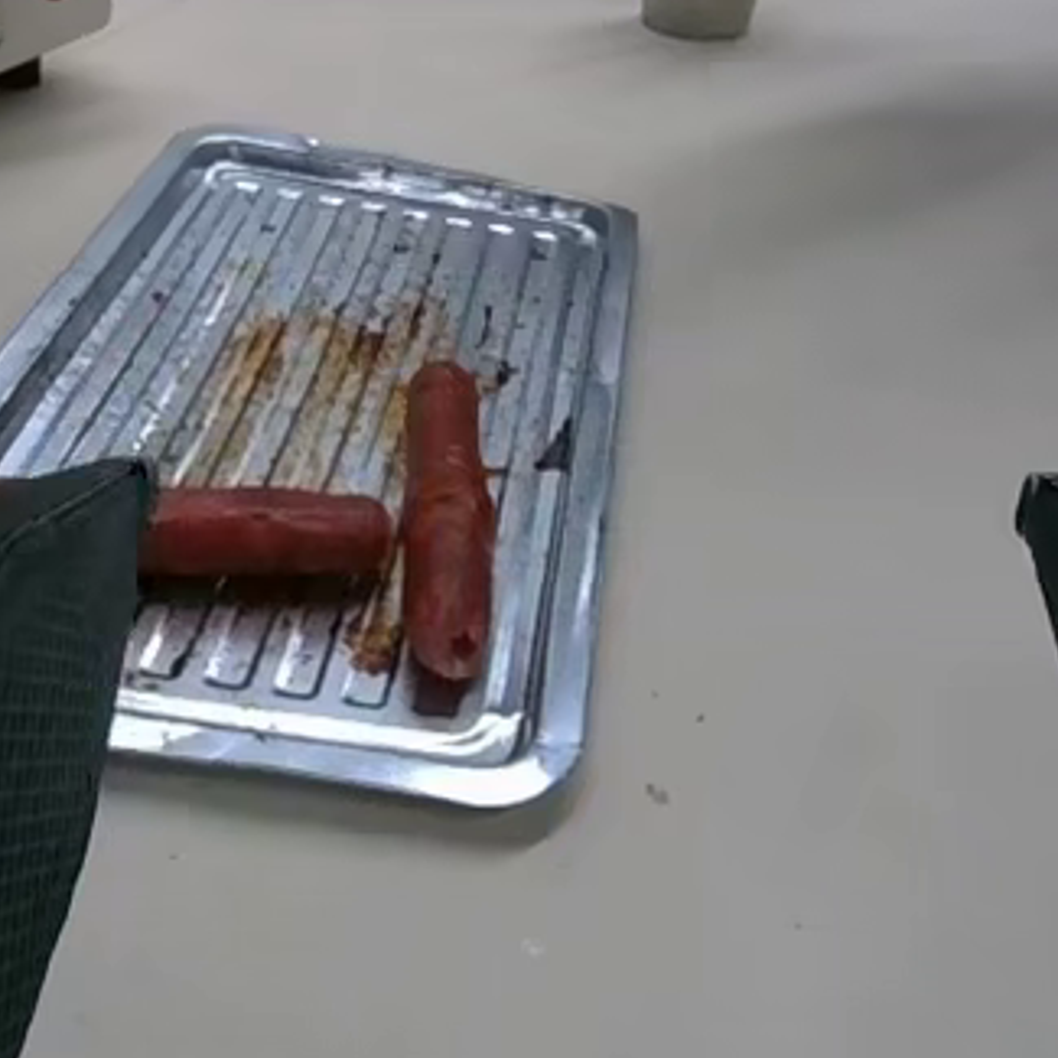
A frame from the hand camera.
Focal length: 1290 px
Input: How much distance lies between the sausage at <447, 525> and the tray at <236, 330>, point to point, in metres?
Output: Around 0.099 m, point to point.
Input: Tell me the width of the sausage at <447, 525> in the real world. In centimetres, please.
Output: Close to 1.7 cm.
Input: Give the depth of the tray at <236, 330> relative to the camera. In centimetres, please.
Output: Approximately 32.1 cm.
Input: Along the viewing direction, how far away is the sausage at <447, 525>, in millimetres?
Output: The camera is 251 mm from the sausage at <447, 525>.
